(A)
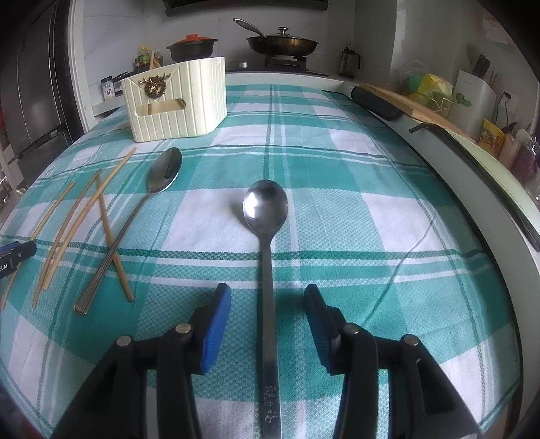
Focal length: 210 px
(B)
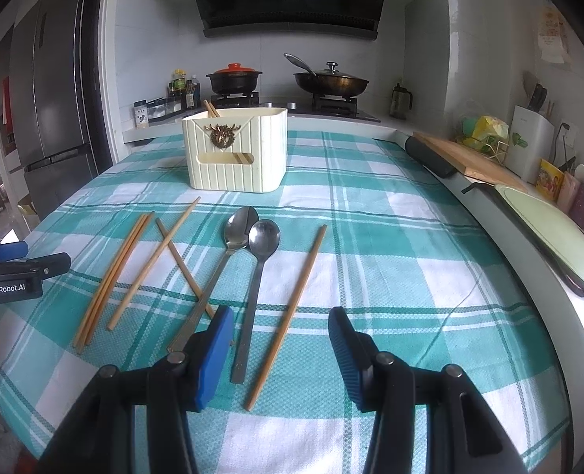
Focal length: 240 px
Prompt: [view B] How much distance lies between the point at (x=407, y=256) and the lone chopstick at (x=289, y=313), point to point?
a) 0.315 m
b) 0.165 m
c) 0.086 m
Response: b

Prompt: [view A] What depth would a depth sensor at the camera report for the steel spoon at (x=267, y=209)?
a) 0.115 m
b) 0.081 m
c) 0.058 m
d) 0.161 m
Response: d

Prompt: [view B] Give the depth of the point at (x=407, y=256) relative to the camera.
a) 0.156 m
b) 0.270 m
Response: b

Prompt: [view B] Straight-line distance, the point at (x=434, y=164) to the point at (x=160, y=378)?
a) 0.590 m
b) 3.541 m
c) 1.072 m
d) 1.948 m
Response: a

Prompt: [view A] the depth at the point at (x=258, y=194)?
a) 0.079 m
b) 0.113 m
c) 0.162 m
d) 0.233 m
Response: c

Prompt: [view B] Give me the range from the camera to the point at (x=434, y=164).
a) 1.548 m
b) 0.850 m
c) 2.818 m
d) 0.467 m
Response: d

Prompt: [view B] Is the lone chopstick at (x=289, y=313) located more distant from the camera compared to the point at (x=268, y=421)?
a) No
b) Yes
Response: b

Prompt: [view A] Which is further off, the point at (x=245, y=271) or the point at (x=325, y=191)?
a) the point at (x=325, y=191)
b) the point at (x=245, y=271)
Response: a

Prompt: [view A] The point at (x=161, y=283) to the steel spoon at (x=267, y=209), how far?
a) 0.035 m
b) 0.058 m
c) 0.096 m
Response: c

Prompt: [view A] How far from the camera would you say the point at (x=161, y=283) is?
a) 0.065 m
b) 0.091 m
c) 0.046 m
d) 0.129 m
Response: d

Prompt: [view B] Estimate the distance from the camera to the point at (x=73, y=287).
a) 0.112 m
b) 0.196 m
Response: b

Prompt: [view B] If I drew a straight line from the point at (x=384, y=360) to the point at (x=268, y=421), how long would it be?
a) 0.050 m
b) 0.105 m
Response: b

